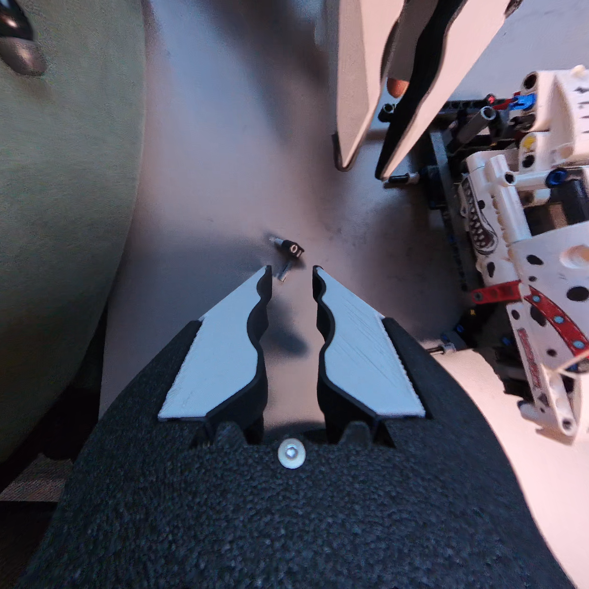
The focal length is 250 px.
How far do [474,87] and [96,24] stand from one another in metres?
0.242

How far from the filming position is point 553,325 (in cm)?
9.8

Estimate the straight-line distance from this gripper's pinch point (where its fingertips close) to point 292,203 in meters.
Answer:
0.046

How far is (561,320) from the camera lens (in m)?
0.095

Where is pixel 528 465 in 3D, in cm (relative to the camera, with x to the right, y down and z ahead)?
(16.5, 12.1, 17.5)

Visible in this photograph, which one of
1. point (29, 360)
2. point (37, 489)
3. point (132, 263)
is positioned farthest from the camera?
point (37, 489)

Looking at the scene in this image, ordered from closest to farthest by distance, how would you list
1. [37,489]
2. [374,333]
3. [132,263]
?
[374,333], [132,263], [37,489]

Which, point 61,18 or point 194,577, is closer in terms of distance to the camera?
point 194,577

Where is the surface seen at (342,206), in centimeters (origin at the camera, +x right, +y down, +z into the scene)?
(3.3, -5.9, 16.7)

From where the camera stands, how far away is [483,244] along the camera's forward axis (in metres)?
0.120

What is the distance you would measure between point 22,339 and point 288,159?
0.166 meters

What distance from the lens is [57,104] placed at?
0.339 feet

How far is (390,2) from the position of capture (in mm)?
80

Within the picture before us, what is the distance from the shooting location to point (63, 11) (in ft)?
0.346

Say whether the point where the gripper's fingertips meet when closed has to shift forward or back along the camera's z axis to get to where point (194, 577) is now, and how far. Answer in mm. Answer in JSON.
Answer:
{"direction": "back", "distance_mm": 115}

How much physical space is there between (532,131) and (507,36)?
167 millimetres

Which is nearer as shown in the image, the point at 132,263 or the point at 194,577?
the point at 194,577

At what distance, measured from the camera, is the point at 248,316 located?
0.096m

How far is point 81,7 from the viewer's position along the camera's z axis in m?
0.113

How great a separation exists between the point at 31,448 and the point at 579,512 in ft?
1.291

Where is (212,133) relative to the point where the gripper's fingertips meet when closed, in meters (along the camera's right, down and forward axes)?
(-0.052, -0.088, 0.004)

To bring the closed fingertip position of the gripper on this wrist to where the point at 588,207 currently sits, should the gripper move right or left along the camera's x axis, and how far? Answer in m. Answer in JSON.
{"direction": "right", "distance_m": 0.108}

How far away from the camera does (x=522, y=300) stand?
0.108 meters

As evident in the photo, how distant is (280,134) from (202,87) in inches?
2.22

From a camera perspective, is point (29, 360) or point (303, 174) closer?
point (29, 360)

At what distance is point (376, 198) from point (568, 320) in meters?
0.118

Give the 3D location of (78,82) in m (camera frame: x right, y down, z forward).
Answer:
(-0.097, -0.096, 0.112)
